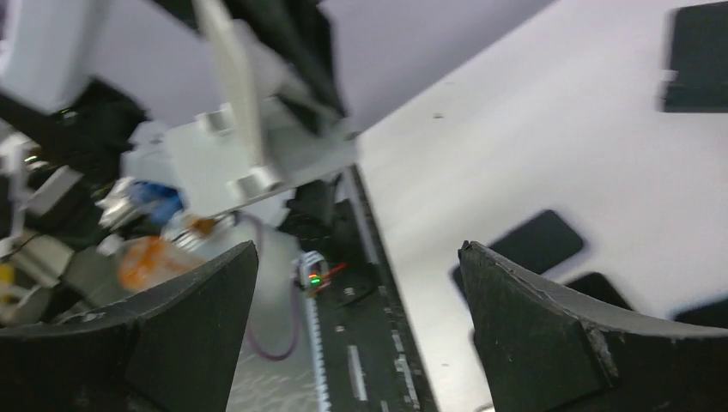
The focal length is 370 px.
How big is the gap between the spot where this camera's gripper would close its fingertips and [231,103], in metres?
0.098

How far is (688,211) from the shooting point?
363 mm

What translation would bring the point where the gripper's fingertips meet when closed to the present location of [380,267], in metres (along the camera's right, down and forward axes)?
(0.028, 0.070, 0.389)

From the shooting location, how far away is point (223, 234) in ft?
2.755

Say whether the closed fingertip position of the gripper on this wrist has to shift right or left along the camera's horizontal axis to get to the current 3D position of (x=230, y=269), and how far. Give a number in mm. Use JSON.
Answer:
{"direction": "left", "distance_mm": 41}

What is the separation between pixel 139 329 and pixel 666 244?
44.4 cm

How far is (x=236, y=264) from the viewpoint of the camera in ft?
0.410

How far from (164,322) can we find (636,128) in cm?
53.1

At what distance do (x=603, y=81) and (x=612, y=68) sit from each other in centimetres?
2.4

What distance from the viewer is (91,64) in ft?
1.186

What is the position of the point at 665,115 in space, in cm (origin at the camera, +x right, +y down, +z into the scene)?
(35.5, -10.7, 42.9)

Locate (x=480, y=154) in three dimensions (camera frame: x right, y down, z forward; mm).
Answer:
(176, -79, 552)

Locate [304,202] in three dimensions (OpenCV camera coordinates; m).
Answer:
(-0.076, -0.006, 0.486)

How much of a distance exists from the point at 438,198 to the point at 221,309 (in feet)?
1.534

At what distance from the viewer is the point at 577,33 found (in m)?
0.582

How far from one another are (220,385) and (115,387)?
0.051 meters

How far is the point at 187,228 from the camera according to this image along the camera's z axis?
862mm

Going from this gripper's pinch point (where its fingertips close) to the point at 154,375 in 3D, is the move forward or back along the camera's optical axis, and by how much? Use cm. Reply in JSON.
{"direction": "back", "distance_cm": 7.3}

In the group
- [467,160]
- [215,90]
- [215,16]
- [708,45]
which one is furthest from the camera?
[215,90]

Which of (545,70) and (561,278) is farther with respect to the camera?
(545,70)

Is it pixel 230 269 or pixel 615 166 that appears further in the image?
pixel 615 166

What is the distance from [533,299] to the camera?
88mm

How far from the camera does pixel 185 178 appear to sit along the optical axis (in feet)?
0.693

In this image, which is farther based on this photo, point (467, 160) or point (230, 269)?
point (467, 160)

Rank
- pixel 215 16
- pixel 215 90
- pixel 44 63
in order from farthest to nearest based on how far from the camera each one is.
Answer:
pixel 215 90 → pixel 44 63 → pixel 215 16

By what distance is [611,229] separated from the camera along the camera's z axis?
0.392 m

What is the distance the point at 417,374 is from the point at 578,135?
1.191 feet
